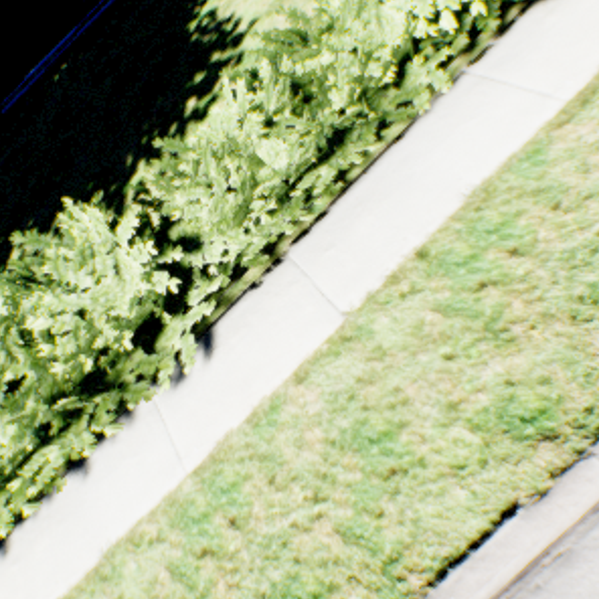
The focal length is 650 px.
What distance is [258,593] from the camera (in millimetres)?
4130

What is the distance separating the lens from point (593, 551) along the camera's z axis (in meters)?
3.34

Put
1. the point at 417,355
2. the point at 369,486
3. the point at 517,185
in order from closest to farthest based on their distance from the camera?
the point at 369,486, the point at 417,355, the point at 517,185

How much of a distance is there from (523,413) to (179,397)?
2.98 metres

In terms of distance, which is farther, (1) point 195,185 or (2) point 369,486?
(1) point 195,185

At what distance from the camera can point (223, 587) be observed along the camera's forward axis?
430 centimetres

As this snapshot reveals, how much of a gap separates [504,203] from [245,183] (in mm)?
2176

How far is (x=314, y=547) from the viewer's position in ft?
13.4

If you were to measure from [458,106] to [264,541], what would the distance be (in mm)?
3802

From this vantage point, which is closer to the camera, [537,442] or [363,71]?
[537,442]

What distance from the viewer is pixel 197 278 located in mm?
5877

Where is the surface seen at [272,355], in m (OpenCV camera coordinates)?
(-0.24, 0.45, 5.24)

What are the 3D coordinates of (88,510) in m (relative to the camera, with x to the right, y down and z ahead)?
(-1.86, 1.84, 5.52)

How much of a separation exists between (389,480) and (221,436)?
5.13ft

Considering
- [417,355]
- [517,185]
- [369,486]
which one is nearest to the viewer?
[369,486]

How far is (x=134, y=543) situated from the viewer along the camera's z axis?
499 cm

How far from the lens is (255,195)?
18.4ft

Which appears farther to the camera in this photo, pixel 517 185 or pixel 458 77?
pixel 458 77

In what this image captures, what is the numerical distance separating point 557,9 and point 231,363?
3.98 metres

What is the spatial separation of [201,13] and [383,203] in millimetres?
7249

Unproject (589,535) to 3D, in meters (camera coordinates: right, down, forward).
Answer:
(1.44, 1.18, 3.39)

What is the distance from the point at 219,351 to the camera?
566 cm

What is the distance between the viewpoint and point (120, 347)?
5691mm
